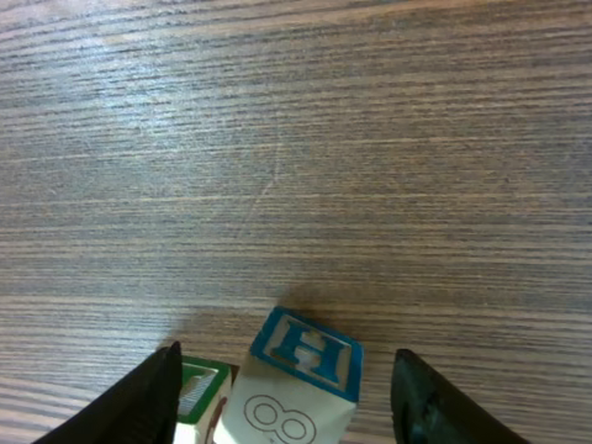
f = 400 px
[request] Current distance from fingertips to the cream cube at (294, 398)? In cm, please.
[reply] 0.9 cm from the fingertips.
